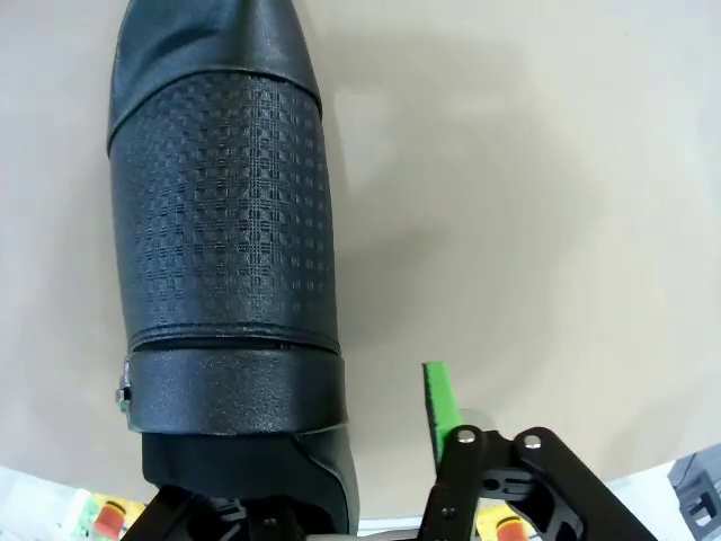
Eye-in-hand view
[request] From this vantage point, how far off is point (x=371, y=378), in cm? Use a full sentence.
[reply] The camera is separated from point (x=371, y=378) by 20.5 cm.
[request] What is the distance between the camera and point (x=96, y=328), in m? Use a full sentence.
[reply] The camera is separated from point (x=96, y=328) by 0.192 m.
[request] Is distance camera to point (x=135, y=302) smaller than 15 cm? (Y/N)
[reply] Y
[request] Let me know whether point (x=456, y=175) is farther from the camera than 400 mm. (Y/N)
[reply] N
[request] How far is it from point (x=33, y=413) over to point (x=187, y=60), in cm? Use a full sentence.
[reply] Measured in 3D, the distance from point (x=33, y=413) to point (x=187, y=60) is 28.1 cm.
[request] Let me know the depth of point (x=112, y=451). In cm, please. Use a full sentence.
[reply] The camera is separated from point (x=112, y=451) by 23.4 cm.
